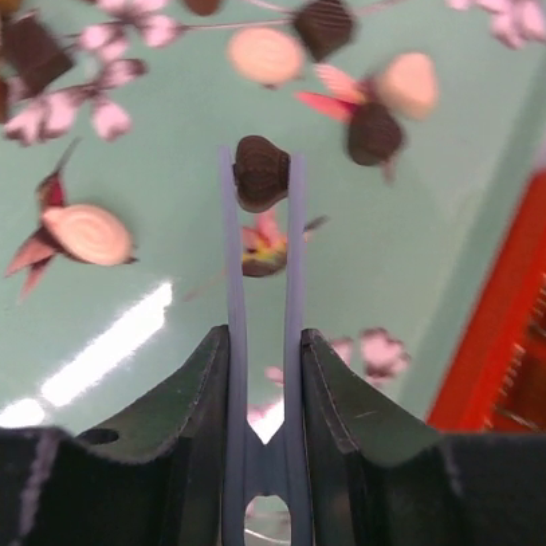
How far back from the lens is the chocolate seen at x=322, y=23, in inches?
10
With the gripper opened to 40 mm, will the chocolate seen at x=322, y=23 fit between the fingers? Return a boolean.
True
